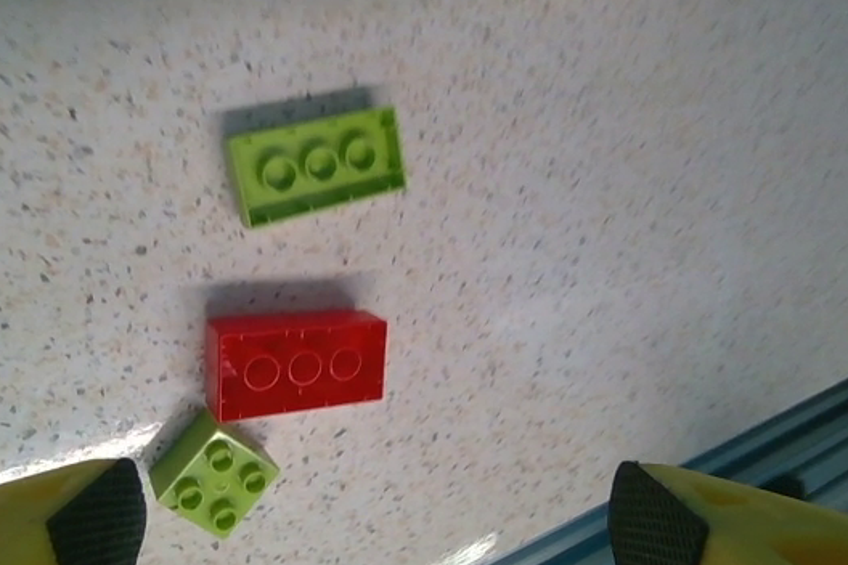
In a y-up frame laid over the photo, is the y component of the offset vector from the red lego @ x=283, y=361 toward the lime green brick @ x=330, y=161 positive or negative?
positive
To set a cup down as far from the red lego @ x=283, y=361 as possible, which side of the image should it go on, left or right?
right
